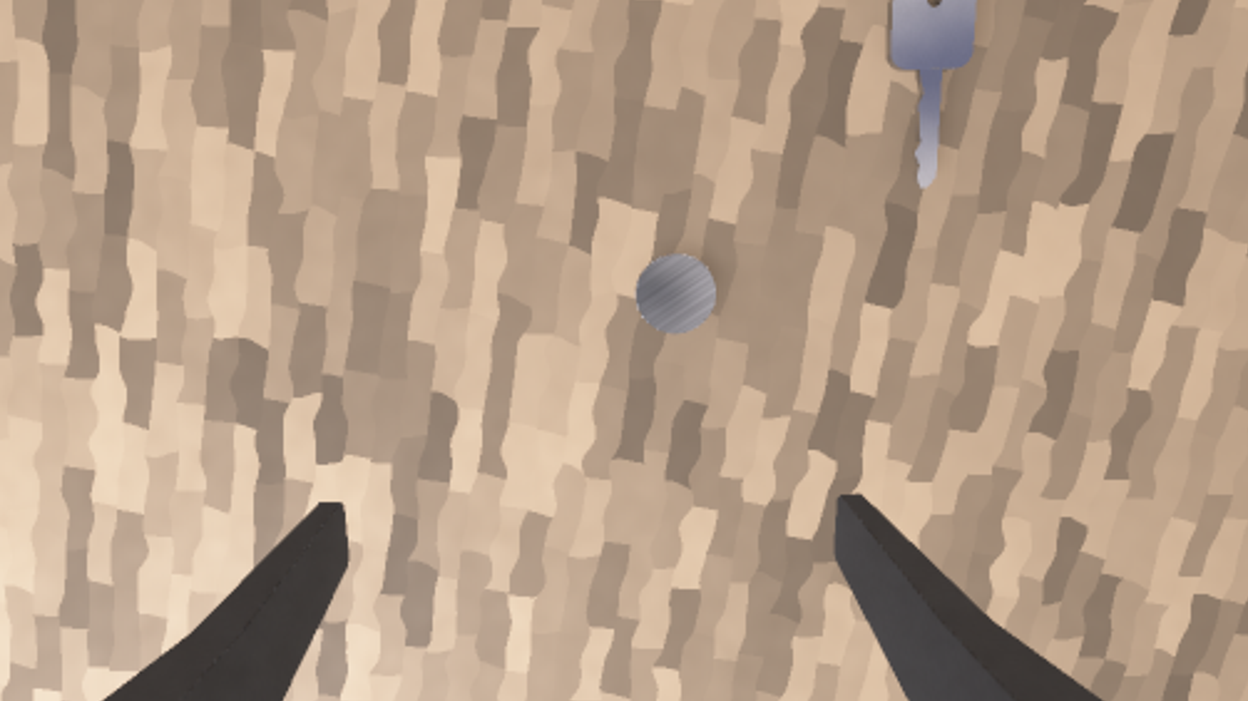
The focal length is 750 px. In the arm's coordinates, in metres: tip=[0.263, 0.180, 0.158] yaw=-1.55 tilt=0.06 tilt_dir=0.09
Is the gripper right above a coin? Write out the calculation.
Coin: pixel (674, 294)
Spot straight below the gripper: (590, 367)
Gap right in the image ≈ 0.025 m
Gap up in the image ≈ 0.022 m
Image right, in the arm's axes = (cos(yaw), sin(yaw)) = (cos(-1.55), sin(-1.55)) = (0.021, -1.000)
Image up, in the arm's axes = (-sin(yaw), cos(yaw)) = (1.000, 0.021)
Move = gap right × image right + gap up × image up = 0.025 × (0.021, -1.000) + 0.022 × (1.000, 0.021) = (0.023, -0.025) m
New position = tip + move = (0.263, 0.180) + (0.023, -0.025) = (0.286, 0.155) m
Distance to move = √(0.023² + (-0.025)²) = 0.034 m
Lined up (within 0.02 m)? 0.034 ≥ 0.02, so no
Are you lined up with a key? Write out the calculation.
Key: pixel (931, 53)
Spot straight below the gripper: (590, 367)
Gap right in the image ≈ 0.096 m
Gap up in the image ≈ 0.090 m
Image right, in the arm's axes = (cos(yaw), sin(yaw)) = (cos(-1.55), sin(-1.55)) = (0.021, -1.000)
Image up, in the arm's axes = (-sin(yaw), cos(yaw)) = (1.000, 0.021)
Move = gap right × image right + gap up × image up = 0.096 × (0.021, -1.000) + 0.090 × (1.000, 0.021) = (0.092, -0.094) m
New position = tip + move = (0.263, 0.180) + (0.092, -0.094) = (0.355, 0.086) m
Distance to move = √(0.092² + (-0.094)²) = 0.132 m
Lined up (within 0.02 m)? 0.132 ≥ 0.02, so no
